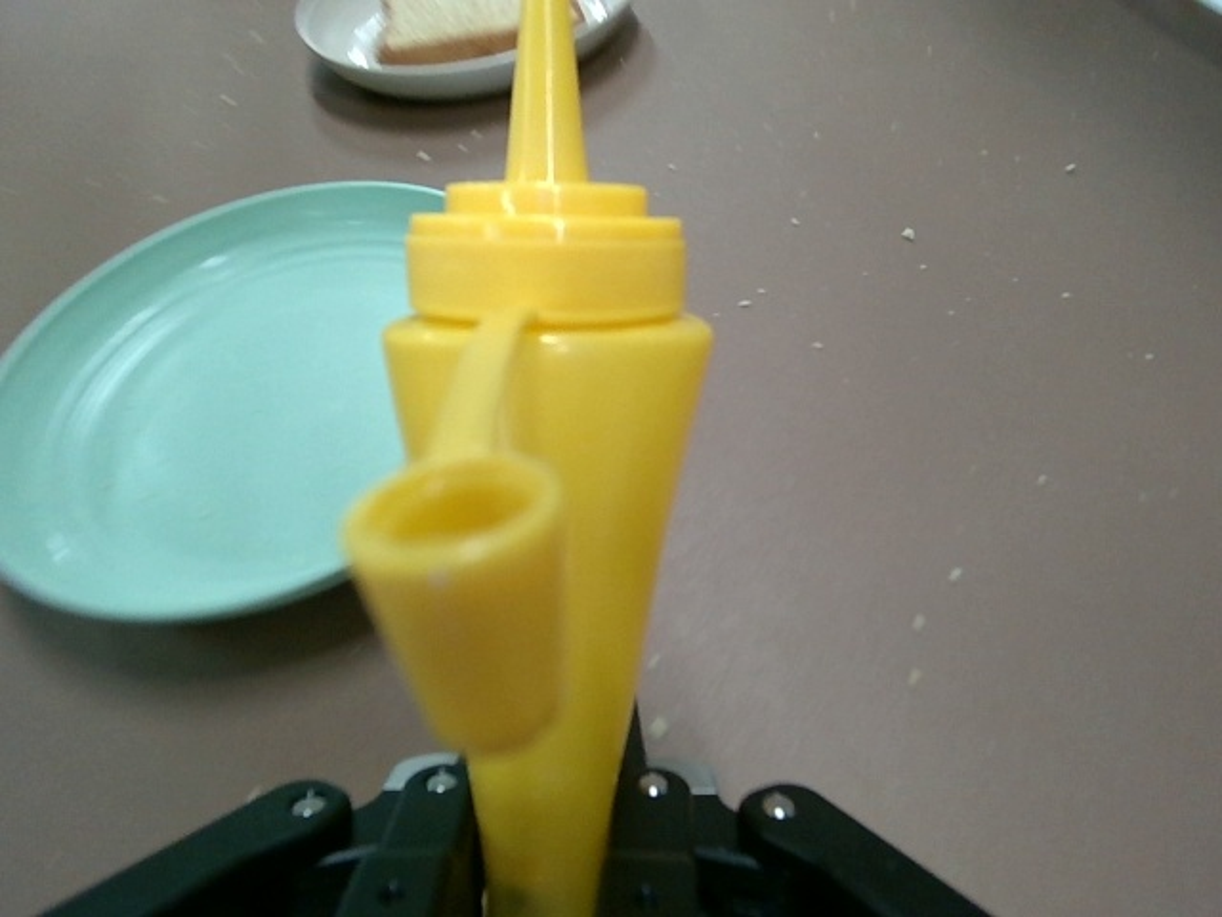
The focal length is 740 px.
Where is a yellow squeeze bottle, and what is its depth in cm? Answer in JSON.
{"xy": [545, 268], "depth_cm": 7.3}
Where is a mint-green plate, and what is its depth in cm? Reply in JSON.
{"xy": [197, 415], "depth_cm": 26.9}
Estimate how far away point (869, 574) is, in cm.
21.3
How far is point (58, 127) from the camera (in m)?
0.419
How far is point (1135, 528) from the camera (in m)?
0.213
